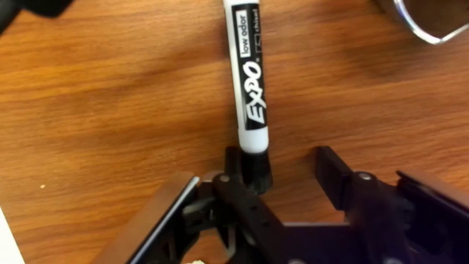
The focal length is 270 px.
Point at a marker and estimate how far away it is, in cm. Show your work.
Location: (258, 140)
Edge pixels: (234, 97), (264, 95)
Size in pixels = √((264 - 234)² + (97 - 95)²) = 30 px
True size ≈ 1.6 cm
Distance from the camera = focal length × true size / size in pixels = 270 × 1.6 / 30 = 14.4 cm
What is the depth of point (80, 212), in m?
0.17
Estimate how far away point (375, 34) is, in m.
0.15
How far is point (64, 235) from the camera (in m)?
0.18
